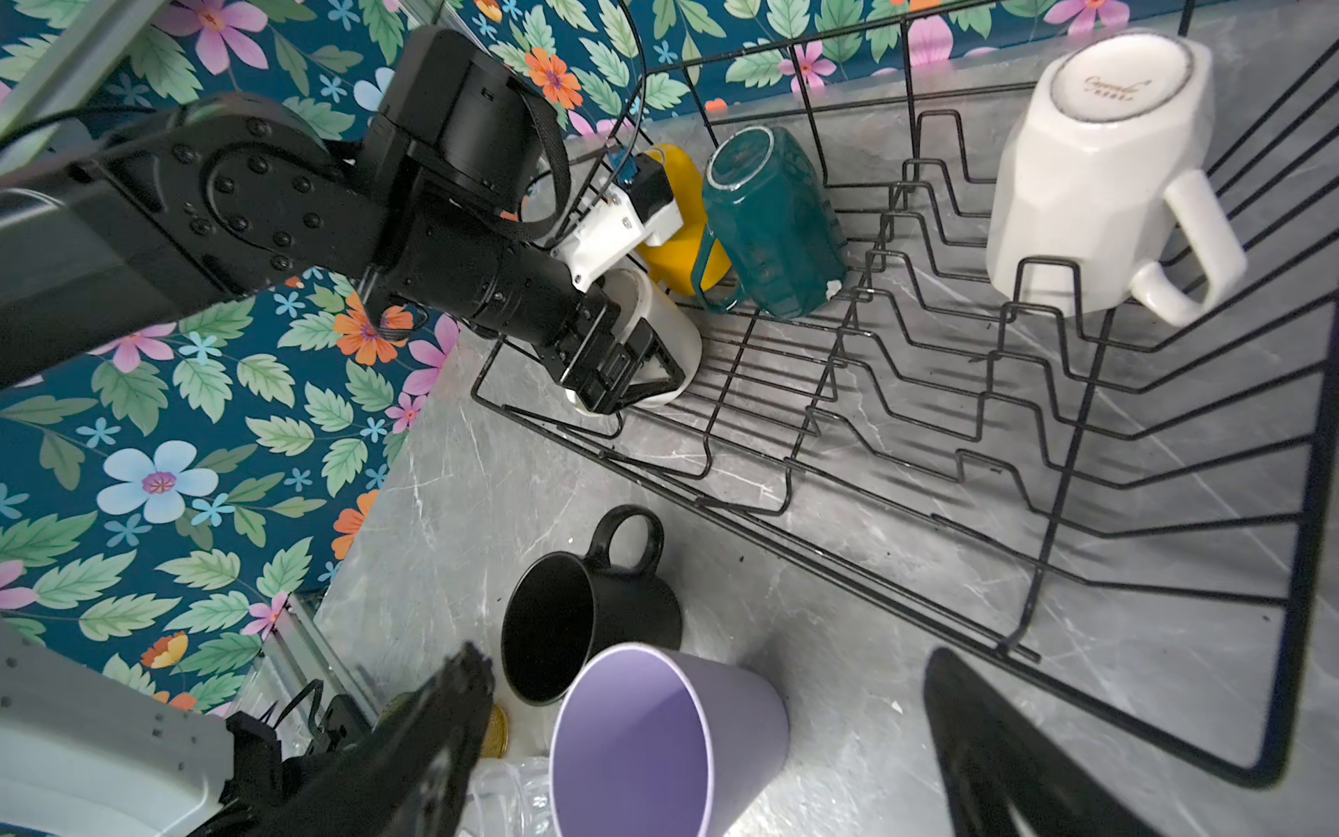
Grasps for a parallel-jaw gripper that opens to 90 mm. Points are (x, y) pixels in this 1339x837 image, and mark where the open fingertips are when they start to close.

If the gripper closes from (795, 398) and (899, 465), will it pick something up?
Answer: Yes

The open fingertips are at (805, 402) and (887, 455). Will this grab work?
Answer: Yes

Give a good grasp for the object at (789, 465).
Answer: [[774, 409], [831, 459]]

